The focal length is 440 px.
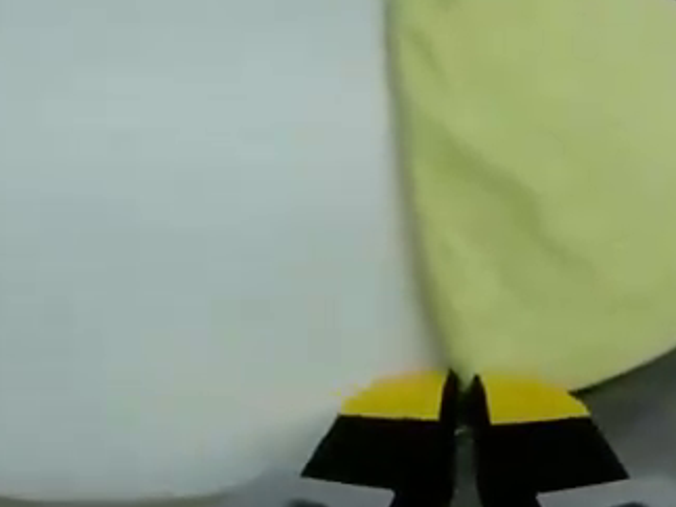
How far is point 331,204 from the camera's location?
0.405 feet

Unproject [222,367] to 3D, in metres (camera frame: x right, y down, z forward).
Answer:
(-0.030, 0.029, 0.109)

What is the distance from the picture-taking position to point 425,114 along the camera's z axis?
13.3 centimetres

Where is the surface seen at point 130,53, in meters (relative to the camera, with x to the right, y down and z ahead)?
(-0.063, -0.052, 0.109)

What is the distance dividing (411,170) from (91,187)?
9.4cm

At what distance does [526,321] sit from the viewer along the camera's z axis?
0.442 ft

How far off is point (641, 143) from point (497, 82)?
0.091m

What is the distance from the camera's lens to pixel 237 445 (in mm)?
107

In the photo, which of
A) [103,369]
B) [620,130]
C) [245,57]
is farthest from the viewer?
[620,130]

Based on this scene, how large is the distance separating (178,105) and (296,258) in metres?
0.053

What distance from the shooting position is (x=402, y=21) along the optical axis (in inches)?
5.32

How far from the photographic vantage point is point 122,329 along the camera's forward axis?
0.102m

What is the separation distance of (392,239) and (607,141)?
0.373 feet

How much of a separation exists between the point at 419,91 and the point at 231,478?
12.7 centimetres

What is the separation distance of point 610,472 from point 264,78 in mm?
128

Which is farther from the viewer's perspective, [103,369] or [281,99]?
[281,99]

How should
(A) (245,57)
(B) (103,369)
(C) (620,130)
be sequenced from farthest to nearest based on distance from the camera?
(C) (620,130), (A) (245,57), (B) (103,369)

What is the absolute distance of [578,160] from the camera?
15.3cm

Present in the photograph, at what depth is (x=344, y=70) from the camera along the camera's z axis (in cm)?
13.0

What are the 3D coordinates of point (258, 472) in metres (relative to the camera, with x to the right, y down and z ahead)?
(-0.024, 0.058, 0.107)

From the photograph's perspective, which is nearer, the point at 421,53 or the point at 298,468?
the point at 298,468

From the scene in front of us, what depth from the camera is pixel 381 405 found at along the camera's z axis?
100mm
